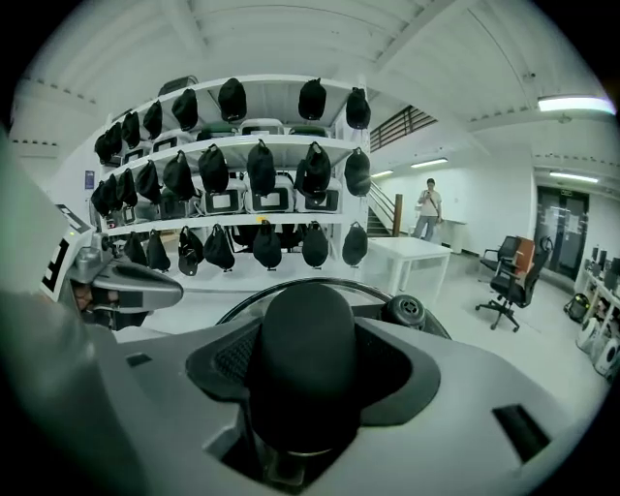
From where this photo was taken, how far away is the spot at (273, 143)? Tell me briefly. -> Looks like 25.7 in.
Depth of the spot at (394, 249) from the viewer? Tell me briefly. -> About 45.8 in.
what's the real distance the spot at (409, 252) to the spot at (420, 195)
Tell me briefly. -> Around 92.9 in.
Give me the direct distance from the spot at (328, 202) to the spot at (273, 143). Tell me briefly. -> About 20.0 in, straight-line.
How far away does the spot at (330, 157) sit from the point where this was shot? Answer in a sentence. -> The spot at (330, 157) sits about 36.5 in away.
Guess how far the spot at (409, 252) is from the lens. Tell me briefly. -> Roughly 43.6 in from the viewpoint.
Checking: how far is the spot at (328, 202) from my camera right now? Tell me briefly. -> About 38.2 in from the camera.
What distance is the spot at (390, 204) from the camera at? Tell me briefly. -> 158.9 in, roughly.
